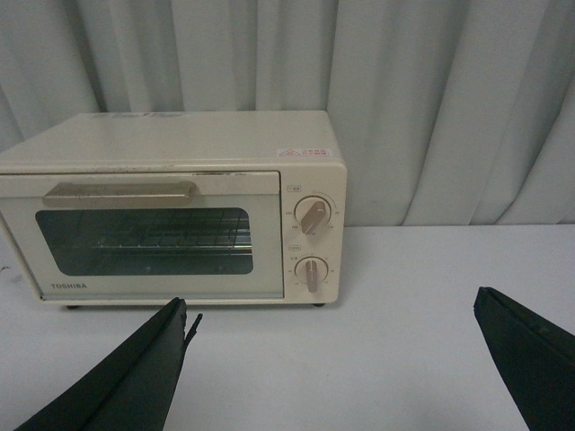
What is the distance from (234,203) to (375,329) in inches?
9.05

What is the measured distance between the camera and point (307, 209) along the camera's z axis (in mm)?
356

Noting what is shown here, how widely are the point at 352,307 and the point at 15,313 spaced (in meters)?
0.434

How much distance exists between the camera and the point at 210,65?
0.468 metres

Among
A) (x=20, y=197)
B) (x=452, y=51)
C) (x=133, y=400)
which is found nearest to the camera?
(x=133, y=400)

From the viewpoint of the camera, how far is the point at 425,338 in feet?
1.369

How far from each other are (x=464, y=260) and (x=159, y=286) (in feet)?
1.449

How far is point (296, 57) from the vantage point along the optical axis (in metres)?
0.471

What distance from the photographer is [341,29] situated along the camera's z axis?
440 mm

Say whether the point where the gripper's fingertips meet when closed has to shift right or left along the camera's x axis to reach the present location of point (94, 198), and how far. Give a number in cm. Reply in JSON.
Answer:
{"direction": "left", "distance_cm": 18.4}

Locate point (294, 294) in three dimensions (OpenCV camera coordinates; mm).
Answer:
(7, 86, 416)

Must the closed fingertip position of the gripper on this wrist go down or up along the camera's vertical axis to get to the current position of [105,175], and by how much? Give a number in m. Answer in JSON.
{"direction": "up", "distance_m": 0.065}

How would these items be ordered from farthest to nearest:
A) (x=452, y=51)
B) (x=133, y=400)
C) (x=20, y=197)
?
(x=452, y=51) > (x=20, y=197) > (x=133, y=400)

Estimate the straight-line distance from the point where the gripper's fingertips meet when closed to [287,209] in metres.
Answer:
0.259

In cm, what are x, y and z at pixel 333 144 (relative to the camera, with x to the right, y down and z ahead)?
(4.9, -8.1, 38.2)

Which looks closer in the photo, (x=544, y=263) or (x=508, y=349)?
(x=508, y=349)

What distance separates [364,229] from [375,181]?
0.305 feet

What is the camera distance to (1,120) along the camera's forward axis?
51.3cm

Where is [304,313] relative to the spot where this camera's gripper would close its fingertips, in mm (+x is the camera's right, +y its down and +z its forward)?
(13, 97, 354)

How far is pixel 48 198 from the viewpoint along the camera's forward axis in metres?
0.327

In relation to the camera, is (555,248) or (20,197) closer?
(20,197)

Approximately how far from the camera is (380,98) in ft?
1.626

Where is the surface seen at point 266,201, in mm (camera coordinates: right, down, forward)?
(-21, -18, 353)

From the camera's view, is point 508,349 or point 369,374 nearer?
point 508,349

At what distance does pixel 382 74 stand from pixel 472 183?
0.748 feet

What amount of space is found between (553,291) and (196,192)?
0.494 meters

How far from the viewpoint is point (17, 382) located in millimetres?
372
